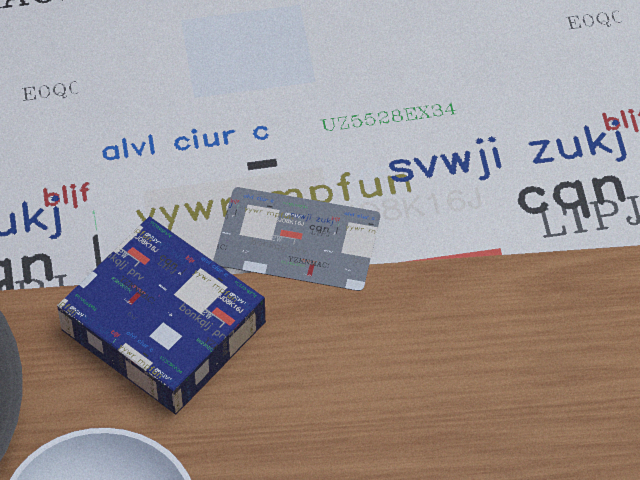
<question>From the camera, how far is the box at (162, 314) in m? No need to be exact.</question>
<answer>About 1.3 m.</answer>
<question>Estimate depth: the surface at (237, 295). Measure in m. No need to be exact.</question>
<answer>About 1.3 m.</answer>
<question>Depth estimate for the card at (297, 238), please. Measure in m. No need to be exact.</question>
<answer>About 1.3 m.</answer>
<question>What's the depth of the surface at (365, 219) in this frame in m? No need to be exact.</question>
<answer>About 1.3 m.</answer>
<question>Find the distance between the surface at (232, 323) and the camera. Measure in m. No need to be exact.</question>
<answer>About 1.3 m.</answer>
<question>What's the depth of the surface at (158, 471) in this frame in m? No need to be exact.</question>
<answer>About 1.2 m.</answer>
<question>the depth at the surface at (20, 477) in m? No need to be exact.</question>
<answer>About 1.2 m.</answer>
